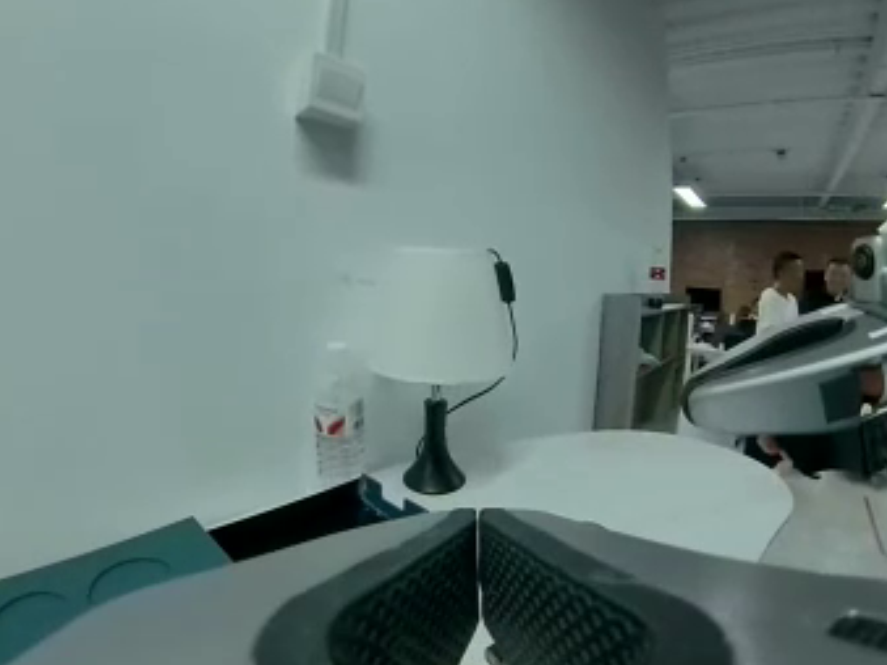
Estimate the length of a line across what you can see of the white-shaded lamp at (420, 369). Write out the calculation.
Physical size: about 17.5 cm
Edges: (371, 368), (505, 373)
Size in pixels = sqrt((505 - 371)^2 + (373 - 368)^2) = 134 px
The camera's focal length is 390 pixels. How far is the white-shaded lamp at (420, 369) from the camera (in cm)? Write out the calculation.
Distance = focal length * physical size / size in pixels = 390 * 17.5 / 134 = 50.9 cm
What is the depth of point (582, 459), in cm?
69.2
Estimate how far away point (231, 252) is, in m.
0.438
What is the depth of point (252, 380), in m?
0.472
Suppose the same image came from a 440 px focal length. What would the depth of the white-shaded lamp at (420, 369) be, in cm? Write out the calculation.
Distance = focal length * physical size / size in pixels = 440 * 17.5 / 134 = 57.5 cm
